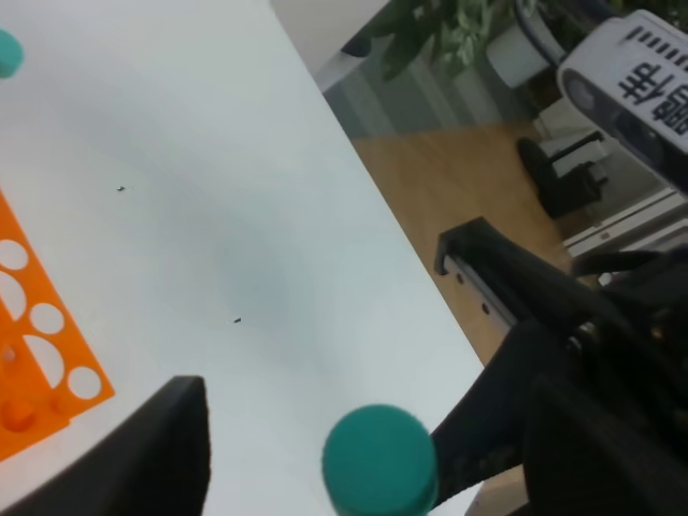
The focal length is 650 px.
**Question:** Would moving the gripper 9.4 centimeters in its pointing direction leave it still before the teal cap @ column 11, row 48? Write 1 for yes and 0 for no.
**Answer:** 1

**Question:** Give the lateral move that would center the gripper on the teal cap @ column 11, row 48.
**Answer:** Left 0.159 meters.

